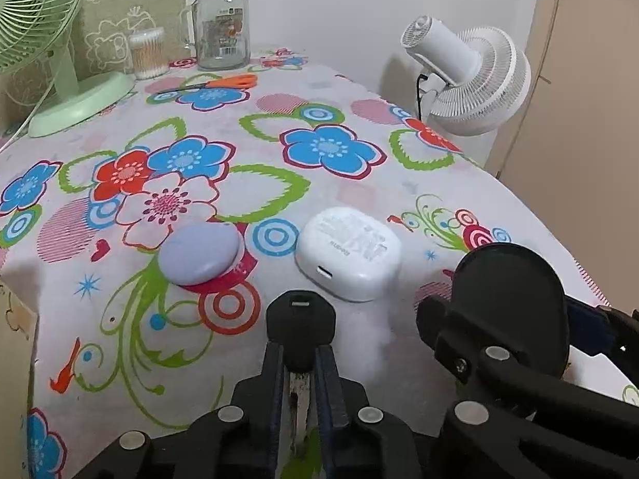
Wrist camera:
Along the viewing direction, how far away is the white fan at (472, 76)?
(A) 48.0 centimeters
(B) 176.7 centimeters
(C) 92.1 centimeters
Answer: (A) 48.0 centimeters
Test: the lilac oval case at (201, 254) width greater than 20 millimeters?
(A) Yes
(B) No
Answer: (A) Yes
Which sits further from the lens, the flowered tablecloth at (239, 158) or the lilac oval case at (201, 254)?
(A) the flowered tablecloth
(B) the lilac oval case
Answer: (A) the flowered tablecloth
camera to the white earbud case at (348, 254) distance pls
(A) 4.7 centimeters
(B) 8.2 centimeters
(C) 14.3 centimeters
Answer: (C) 14.3 centimeters
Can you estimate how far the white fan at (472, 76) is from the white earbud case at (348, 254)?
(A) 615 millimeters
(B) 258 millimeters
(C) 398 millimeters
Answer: (A) 615 millimeters
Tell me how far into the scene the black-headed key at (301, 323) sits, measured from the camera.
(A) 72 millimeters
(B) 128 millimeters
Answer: (B) 128 millimeters
